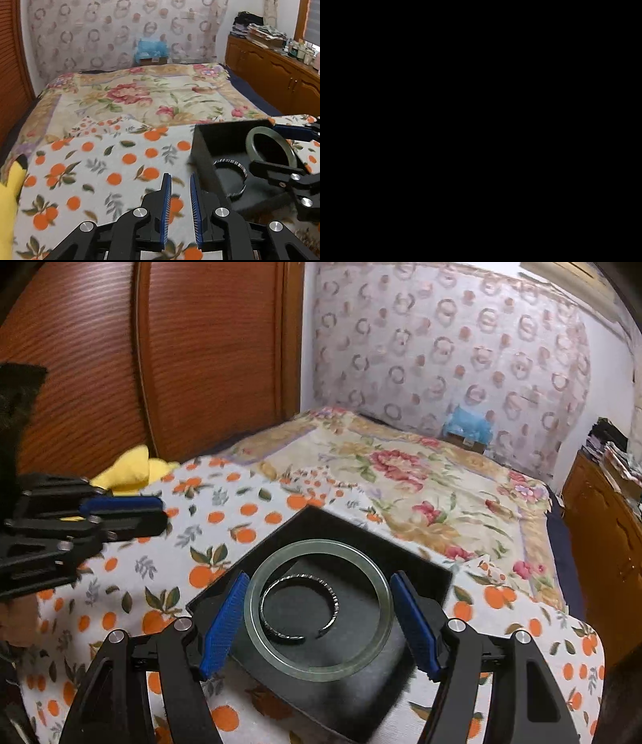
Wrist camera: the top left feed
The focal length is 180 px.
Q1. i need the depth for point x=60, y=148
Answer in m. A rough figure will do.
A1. 0.27 m or so.

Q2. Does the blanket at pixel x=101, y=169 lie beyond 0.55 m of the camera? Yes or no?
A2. No.

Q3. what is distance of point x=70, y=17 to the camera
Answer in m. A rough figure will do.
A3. Point x=70, y=17 sits about 1.41 m away.

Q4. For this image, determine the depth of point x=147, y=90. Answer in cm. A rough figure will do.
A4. Somewhere near 105 cm.

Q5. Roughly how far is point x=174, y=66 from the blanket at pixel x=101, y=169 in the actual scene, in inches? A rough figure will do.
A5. The distance is about 48 in.

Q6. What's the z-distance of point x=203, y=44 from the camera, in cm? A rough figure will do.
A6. Point x=203, y=44 sits about 188 cm away.

